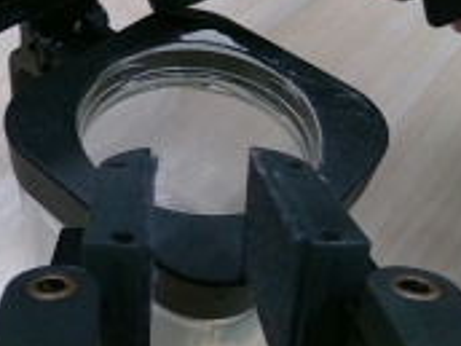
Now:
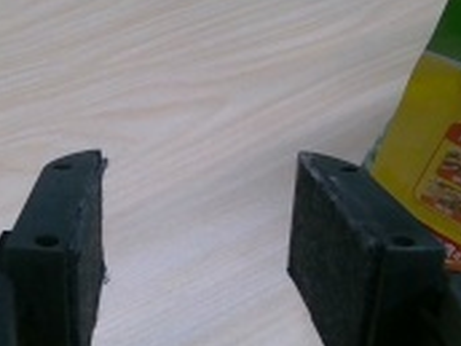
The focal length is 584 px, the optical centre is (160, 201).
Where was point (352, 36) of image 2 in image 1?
out of view
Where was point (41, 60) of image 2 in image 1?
out of view
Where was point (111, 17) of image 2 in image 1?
out of view
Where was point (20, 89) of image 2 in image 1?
out of view
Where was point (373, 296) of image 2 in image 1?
on the gripper
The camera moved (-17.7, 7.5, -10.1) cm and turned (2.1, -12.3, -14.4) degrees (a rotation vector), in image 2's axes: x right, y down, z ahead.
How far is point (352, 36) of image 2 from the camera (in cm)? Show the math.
Match in image 1: out of view, so can't triangulate
Depth ≈ 34.4 cm
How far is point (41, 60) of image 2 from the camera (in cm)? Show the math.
Match in image 1: out of view, so can't triangulate
Depth ≈ 31.0 cm
